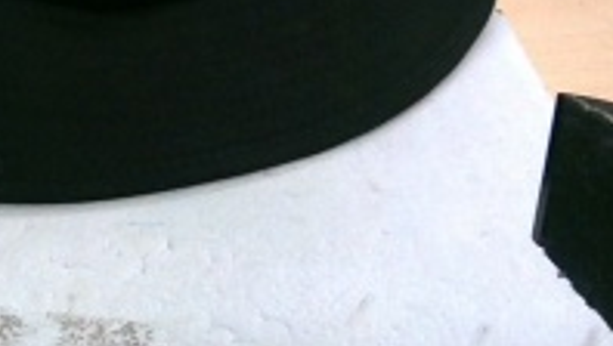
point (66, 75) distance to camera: 0.203 m
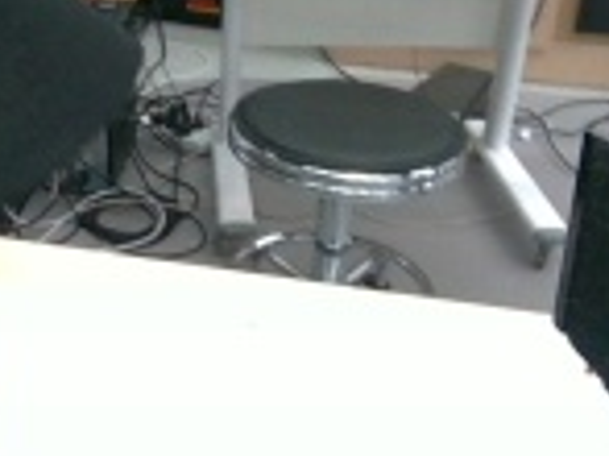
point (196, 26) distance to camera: 2.989 m
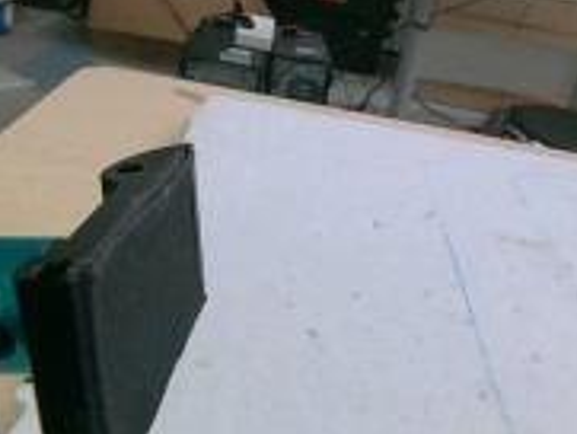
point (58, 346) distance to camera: 0.073 m
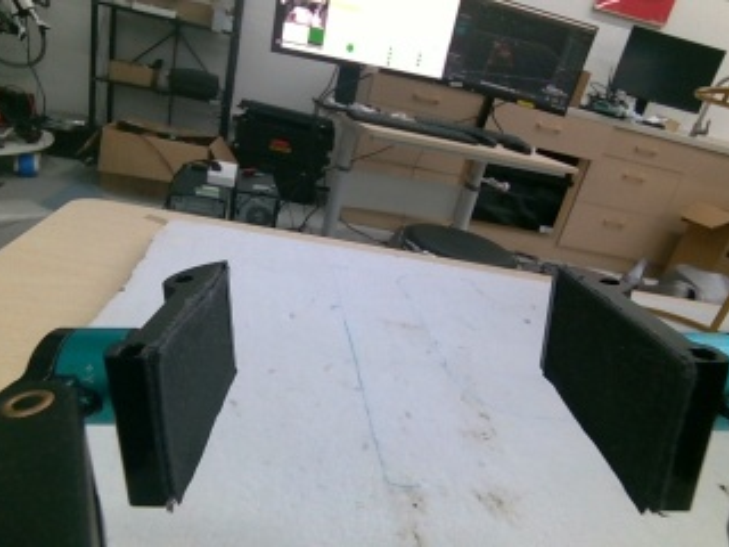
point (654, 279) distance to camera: 3.089 m
